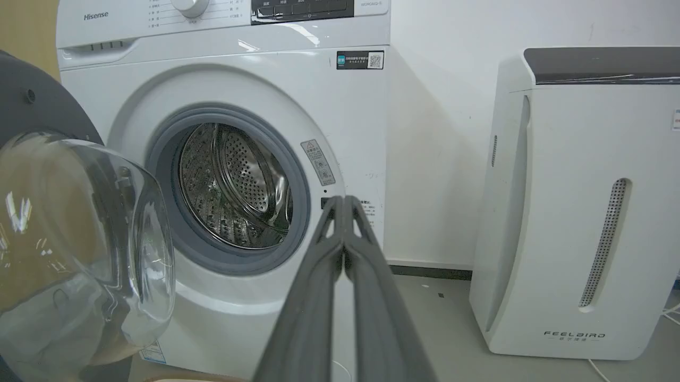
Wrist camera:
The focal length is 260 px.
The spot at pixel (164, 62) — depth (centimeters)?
~42.3 cm.
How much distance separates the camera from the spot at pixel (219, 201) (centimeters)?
~83.3 cm.
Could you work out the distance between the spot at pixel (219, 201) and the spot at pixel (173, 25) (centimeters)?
~53.5 cm.
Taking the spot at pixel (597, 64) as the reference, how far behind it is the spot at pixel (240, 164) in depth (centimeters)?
~39.8 cm.
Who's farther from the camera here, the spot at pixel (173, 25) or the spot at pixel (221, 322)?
The spot at pixel (221, 322).
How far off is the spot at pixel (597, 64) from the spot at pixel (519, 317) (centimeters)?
~56.7 cm.
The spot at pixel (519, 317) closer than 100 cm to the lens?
Yes.
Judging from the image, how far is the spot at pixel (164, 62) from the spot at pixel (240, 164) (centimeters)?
~46.0 cm.
